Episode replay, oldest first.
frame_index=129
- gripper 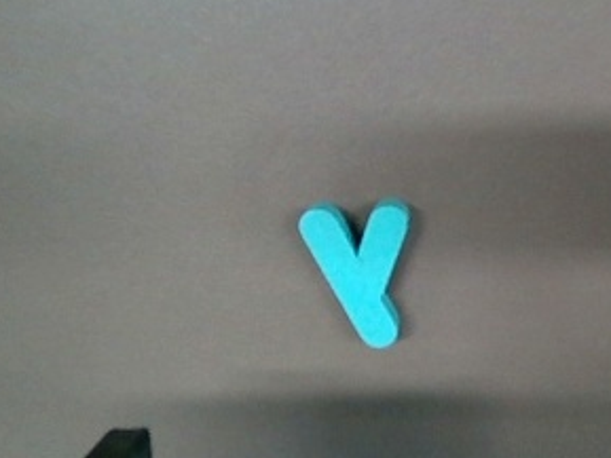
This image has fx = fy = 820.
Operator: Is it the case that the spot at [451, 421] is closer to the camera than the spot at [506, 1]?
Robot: no
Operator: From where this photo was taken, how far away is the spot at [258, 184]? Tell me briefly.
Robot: About 19.0 centimetres from the camera.
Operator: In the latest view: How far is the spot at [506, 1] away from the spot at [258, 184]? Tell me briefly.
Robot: Roughly 6.9 centimetres.
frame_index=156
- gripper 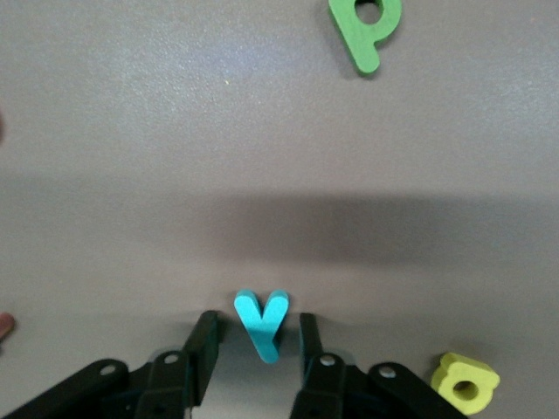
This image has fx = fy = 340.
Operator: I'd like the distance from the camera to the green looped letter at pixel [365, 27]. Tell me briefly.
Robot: Around 12.6 centimetres.
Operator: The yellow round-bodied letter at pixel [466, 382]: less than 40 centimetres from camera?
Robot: yes
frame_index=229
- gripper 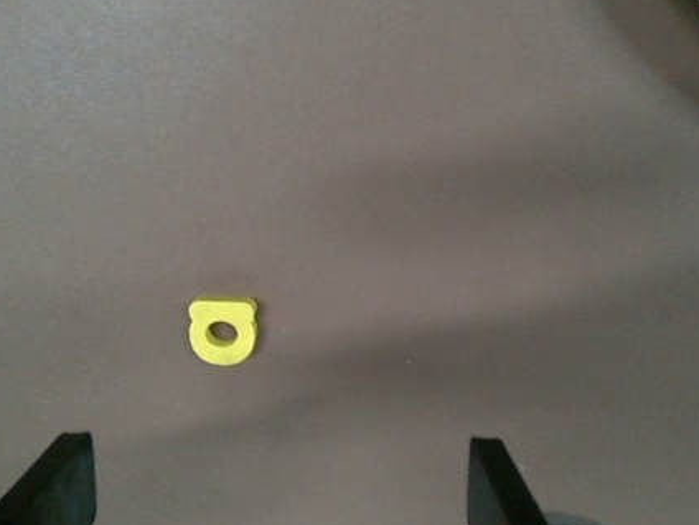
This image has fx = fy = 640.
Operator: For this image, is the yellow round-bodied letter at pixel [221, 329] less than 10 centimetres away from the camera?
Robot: no
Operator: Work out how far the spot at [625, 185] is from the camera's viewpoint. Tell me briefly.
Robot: Roughly 22.5 centimetres from the viewpoint.
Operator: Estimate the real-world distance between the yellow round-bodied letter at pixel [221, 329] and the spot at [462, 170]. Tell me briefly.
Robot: approx 10.7 centimetres
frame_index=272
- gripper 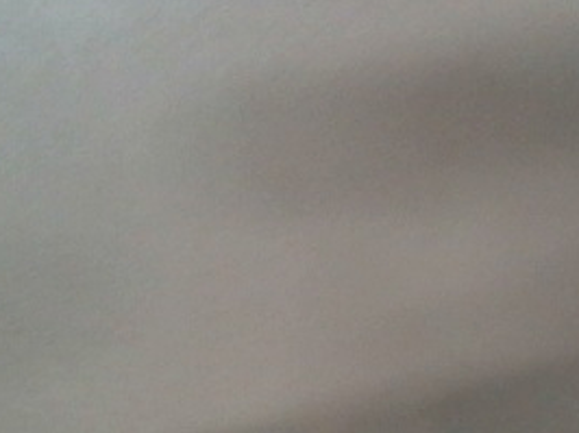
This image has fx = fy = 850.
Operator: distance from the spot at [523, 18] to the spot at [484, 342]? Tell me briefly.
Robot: 7.7 centimetres
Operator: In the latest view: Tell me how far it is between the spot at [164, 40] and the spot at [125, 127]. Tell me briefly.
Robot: I get 2.1 centimetres.
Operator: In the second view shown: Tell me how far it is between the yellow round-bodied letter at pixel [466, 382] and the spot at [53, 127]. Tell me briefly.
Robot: Somewhere around 22.2 centimetres.
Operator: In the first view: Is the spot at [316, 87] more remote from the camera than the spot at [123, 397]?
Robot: no
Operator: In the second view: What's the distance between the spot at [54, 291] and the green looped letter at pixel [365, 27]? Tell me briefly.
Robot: It's about 17.8 centimetres.
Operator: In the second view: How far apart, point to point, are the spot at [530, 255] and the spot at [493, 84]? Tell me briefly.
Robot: It's about 7.6 centimetres.
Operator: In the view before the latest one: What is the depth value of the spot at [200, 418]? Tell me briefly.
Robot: About 25.4 centimetres from the camera.
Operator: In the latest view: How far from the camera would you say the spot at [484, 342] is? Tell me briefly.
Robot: Around 20.0 centimetres.
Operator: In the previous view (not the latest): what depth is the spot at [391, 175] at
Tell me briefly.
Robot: Maybe 22.6 centimetres.
